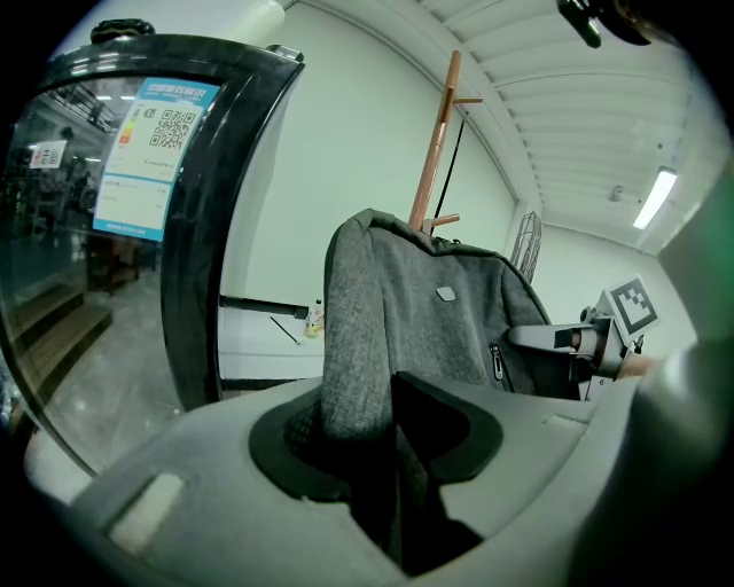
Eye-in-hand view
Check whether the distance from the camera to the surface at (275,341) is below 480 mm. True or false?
False.
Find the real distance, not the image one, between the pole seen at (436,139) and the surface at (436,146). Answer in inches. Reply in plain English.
Measured in 3D, the distance from the pole seen at (436,139) to the surface at (436,146) is 0.8 in.
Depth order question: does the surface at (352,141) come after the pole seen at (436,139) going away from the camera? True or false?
True.
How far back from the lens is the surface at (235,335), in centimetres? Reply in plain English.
The depth of the surface at (235,335) is 71.8 cm.
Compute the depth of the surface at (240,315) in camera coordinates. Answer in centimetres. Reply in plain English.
The estimated depth of the surface at (240,315) from the camera is 83.4 cm.
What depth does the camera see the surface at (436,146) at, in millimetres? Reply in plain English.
The camera sees the surface at (436,146) at a depth of 315 mm.
